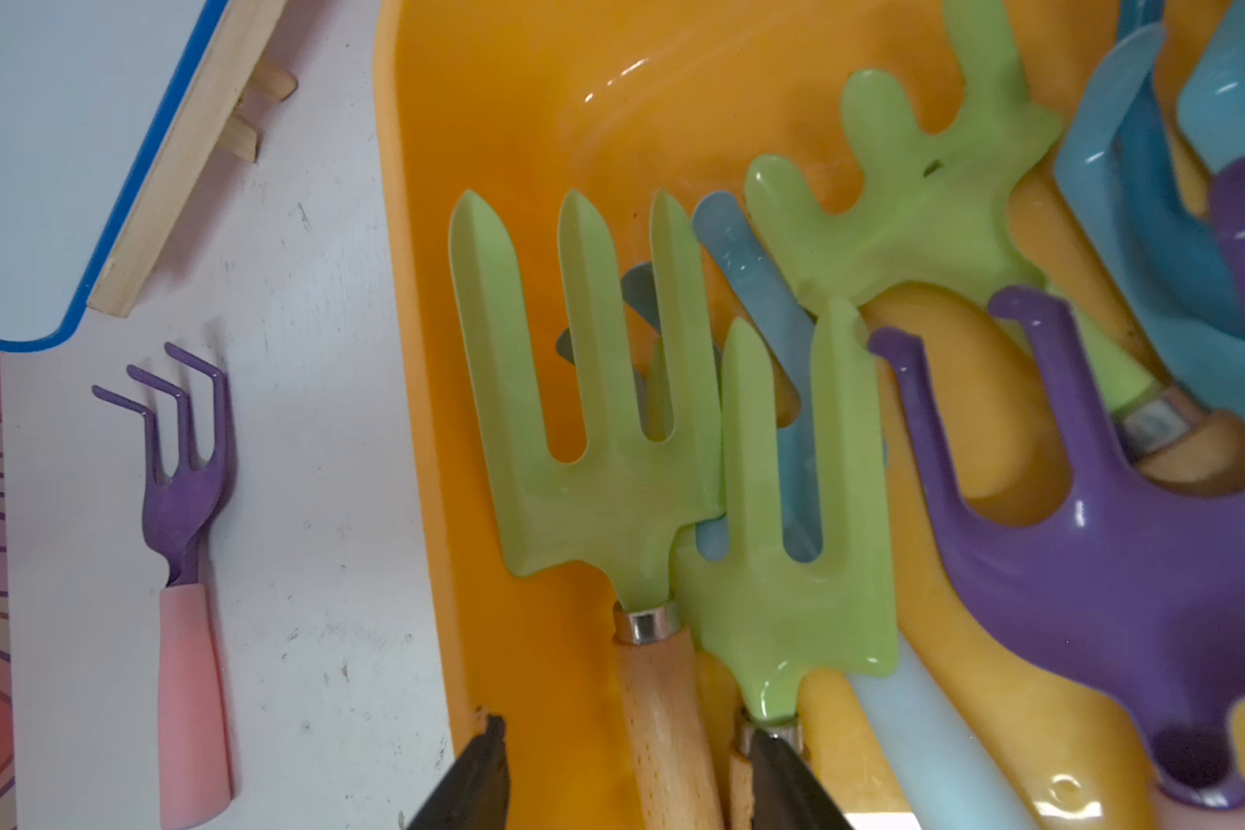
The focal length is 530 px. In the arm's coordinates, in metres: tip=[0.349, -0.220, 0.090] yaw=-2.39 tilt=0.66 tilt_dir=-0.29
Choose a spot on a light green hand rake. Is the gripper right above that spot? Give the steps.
Light green hand rake: pixel (601, 509)
Going straight down, the gripper lands at: (691, 684)
Offset right in the image ≈ -0.021 m
Offset up in the image ≈ 0.044 m
Image right, in the arm's axes = (cos(yaw), sin(yaw)) = (cos(-2.39), sin(-2.39)) = (-0.731, -0.683)
Image up, in the arm's axes = (-sin(yaw), cos(yaw)) = (0.683, -0.731)
Move = offset right × image right + offset up × image up = -0.021 × (-0.731, -0.683) + 0.044 × (0.683, -0.731) = (0.045, -0.018) m
Target = tip + move = (0.349, -0.220) + (0.045, -0.018) = (0.394, -0.238) m
Length of the move = √(0.045² + (-0.018)²) = 0.048 m
Lined up (within 0.02 m)? 0.048 ≥ 0.02, so no
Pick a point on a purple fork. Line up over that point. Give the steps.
Purple fork: pixel (184, 499)
Going straight down, the gripper lands at: (691, 684)
Offset right in the image ≈ -0.266 m
Offset up in the image ≈ 0.050 m
Image right, in the arm's axes = (cos(yaw), sin(yaw)) = (cos(-2.39), sin(-2.39)) = (-0.731, -0.683)
Image up, in the arm's axes = (-sin(yaw), cos(yaw)) = (0.683, -0.731)
Move = offset right × image right + offset up × image up = -0.266 × (-0.731, -0.683) + 0.050 × (0.683, -0.731) = (0.229, 0.145) m
Target = tip + move = (0.349, -0.220) + (0.229, 0.145) = (0.578, -0.075) m
Length of the move = √(0.229² + 0.145²) = 0.271 m
Lined up before moving (within 0.02 m)? 0.271 ≥ 0.02, so no
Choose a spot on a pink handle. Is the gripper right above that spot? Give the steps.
Pink handle: pixel (195, 749)
Going straight down, the gripper lands at: (691, 684)
Offset right in the image ≈ -0.240 m
Offset up in the image ≈ -0.058 m
Image right, in the arm's axes = (cos(yaw), sin(yaw)) = (cos(-2.39), sin(-2.39)) = (-0.731, -0.683)
Image up, in the arm's axes = (-sin(yaw), cos(yaw)) = (0.683, -0.731)
Move = offset right × image right + offset up × image up = -0.240 × (-0.731, -0.683) + (-0.058) × (0.683, -0.731) = (0.136, 0.206) m
Target = tip + move = (0.349, -0.220) + (0.136, 0.206) = (0.485, -0.014) m
Length of the move = √(0.136² + 0.206²) = 0.247 m
Lined up (within 0.02 m)? 0.247 ≥ 0.02, so no
